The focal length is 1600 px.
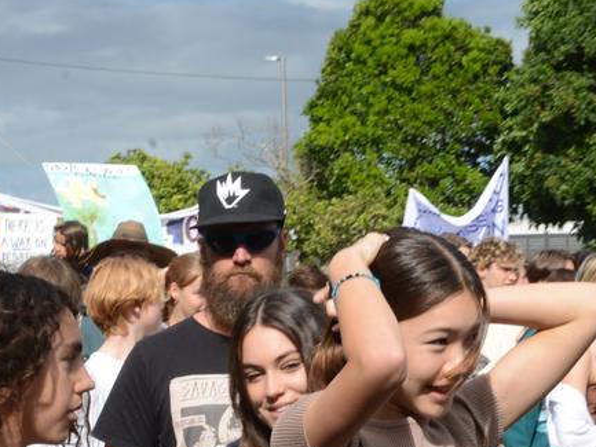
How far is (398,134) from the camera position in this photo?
186 ft

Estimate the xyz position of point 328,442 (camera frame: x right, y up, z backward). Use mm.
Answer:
(55, -394, -2881)

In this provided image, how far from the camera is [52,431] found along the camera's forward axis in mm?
2803

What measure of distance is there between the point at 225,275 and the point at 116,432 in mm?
587

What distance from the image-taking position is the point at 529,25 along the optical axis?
145 ft

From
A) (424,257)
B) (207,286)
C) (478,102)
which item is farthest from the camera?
(478,102)

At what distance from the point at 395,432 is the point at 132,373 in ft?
5.71

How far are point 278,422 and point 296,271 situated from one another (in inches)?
141

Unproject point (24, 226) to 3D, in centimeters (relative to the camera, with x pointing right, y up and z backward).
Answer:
(-399, -3, -2316)

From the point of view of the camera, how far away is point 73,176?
652 inches

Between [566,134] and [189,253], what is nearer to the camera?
[189,253]

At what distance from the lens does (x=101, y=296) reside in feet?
18.7

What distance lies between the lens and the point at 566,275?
896 cm

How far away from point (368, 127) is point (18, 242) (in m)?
34.6

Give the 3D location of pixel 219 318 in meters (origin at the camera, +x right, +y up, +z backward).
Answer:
(-0.23, -0.28, -4.71)

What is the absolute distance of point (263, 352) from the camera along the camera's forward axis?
3.64 metres

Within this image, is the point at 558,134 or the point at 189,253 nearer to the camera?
the point at 189,253

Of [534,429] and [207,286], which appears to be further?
[534,429]

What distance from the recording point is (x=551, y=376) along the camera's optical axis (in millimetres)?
3413

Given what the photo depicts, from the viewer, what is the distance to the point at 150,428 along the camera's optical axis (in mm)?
4611

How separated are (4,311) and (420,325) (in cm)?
77

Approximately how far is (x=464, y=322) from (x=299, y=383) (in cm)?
73

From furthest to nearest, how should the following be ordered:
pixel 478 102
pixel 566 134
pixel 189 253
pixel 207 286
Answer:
pixel 478 102 > pixel 566 134 > pixel 189 253 > pixel 207 286
